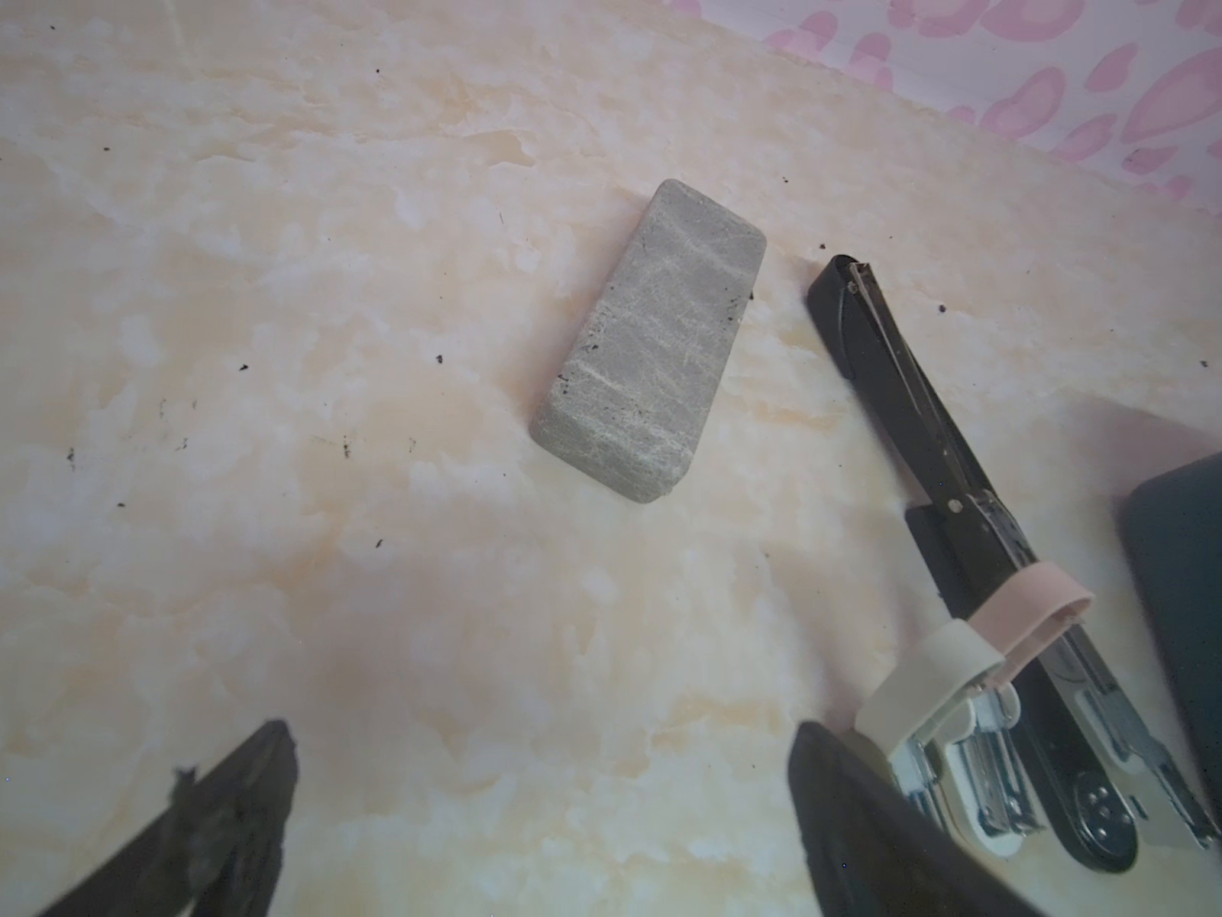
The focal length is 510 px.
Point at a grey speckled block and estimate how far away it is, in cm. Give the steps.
Pixel: (625, 409)
Edges: (593, 307), (720, 375)
Span in pixels = sqrt((720 - 593)**2 + (375 - 307)**2) = 144 px
Physical span ~ 6.3 cm
Depth = focal length * physical span / span in pixels = 510 * 6.3 / 144 = 22.3 cm
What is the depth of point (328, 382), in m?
0.222
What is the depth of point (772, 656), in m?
0.220
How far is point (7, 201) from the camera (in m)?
0.221
